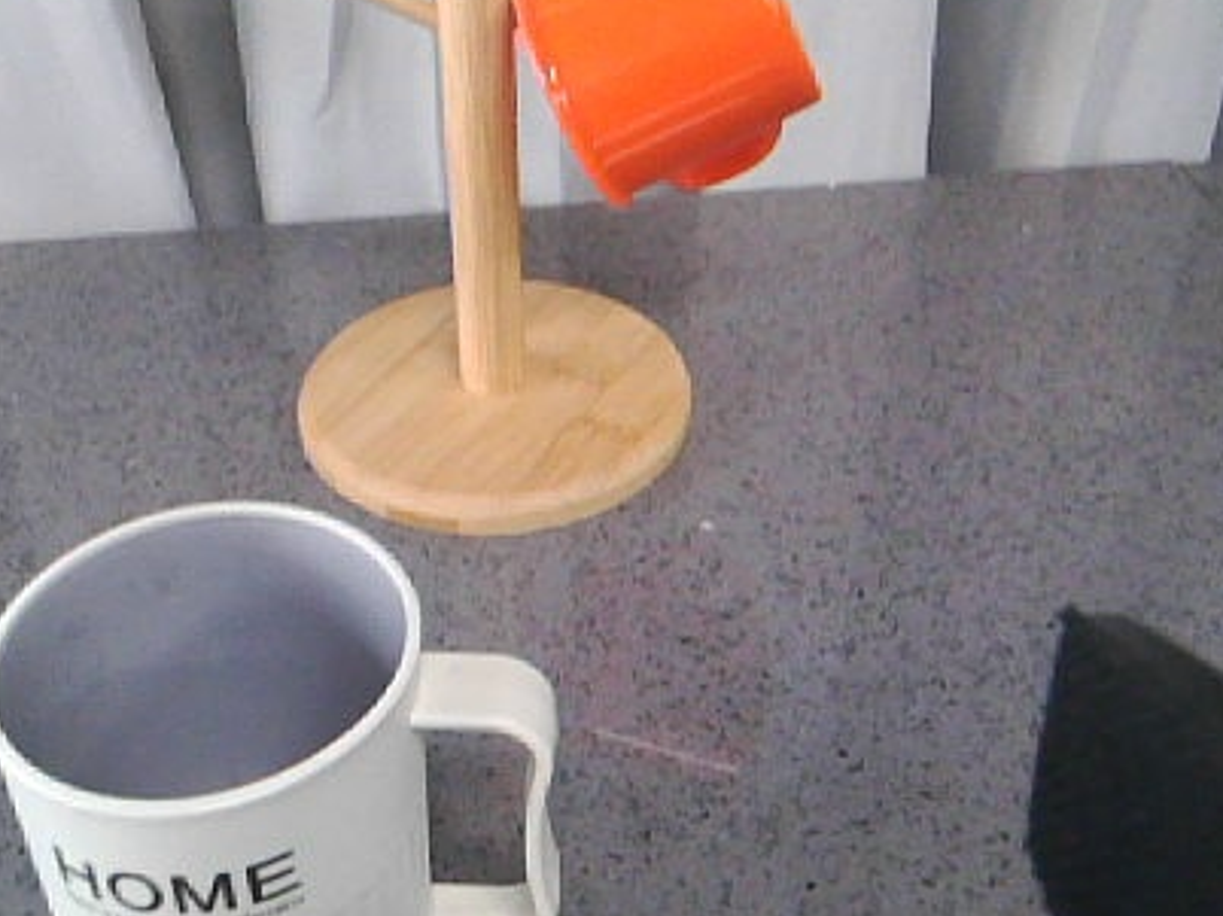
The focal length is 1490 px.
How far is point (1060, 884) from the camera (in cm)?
11.5
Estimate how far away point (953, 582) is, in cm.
43.0
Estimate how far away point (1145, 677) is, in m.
0.102
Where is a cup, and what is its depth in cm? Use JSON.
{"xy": [211, 695], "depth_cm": 34.3}
